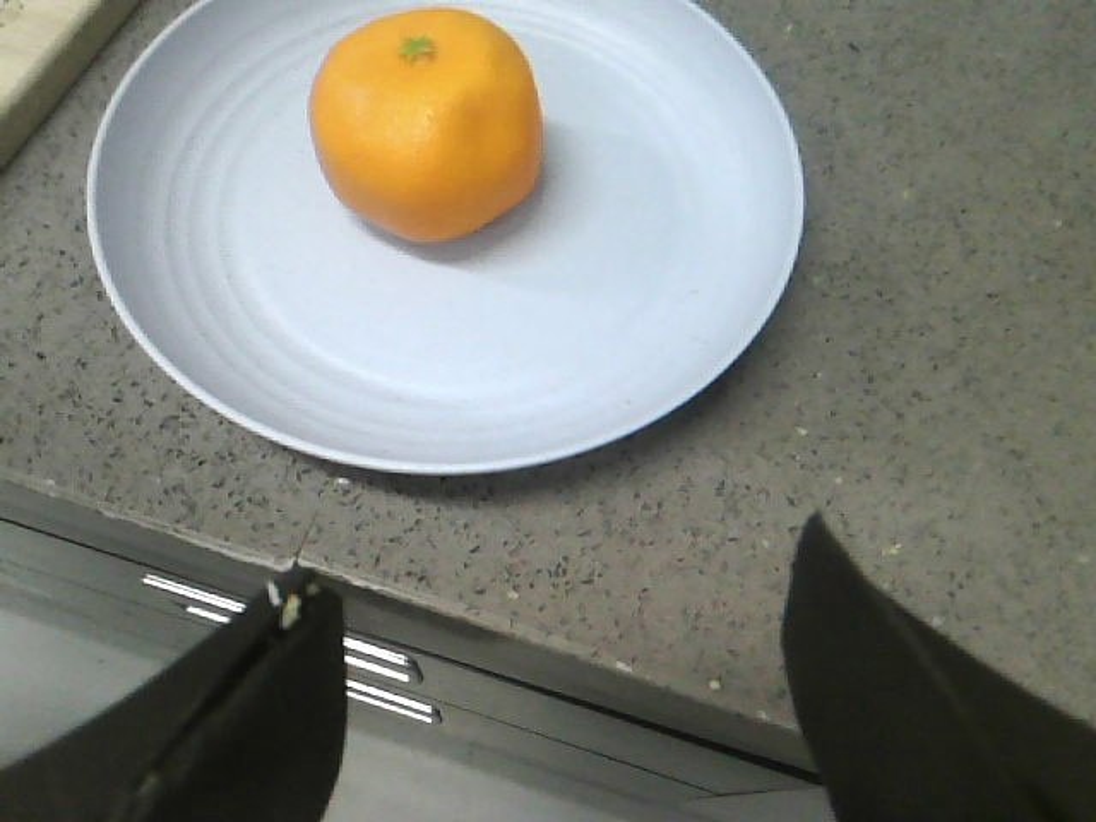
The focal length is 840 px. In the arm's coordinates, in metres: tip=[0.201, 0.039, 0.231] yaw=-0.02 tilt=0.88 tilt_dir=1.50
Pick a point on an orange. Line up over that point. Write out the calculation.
Orange: at (423, 103)
Where the gripper would land: (540, 744)
Error right in the picture: about -0.034 m
Error up in the picture: about 0.166 m
Picture right, in the arm's axes = (cos(yaw), sin(yaw)) = (cos(-0.02), sin(-0.02)) = (1.000, -0.020)
Picture up, in the arm's axes = (-sin(yaw), cos(yaw)) = (0.020, 1.000)
Move = error right * picture right + error up * picture up = -0.034 * (1.000, -0.020) + 0.166 * (0.020, 1.000) = (-0.031, 0.167) m
Target = tip + move = (0.201, 0.039) + (-0.031, 0.167) = (0.170, 0.206) m
Distance to move = sqrt((-0.031)^2 + 0.167^2) = 0.170 m
Lined up before the move (within 0.02 m)? 0.170 >= 0.02, so no
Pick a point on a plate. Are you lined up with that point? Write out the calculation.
Plate: at (519, 343)
Where the gripper would land: (540, 744)
Error right in the picture: about -0.005 m
Error up in the picture: about 0.121 m
Picture right, in the arm's axes = (cos(yaw), sin(yaw)) = (cos(-0.02), sin(-0.02)) = (1.000, -0.020)
Picture up, in the arm's axes = (-sin(yaw), cos(yaw)) = (0.020, 1.000)
Move = error right * picture right + error up * picture up = -0.005 * (1.000, -0.020) + 0.121 * (0.020, 1.000) = (-0.003, 0.121) m
Target = tip + move = (0.201, 0.039) + (-0.003, 0.121) = (0.198, 0.160) m
Distance to move = sqrt((-0.003)^2 + 0.121^2) = 0.121 m
Lined up (within 0.02 m)? 0.121 >= 0.02, so no
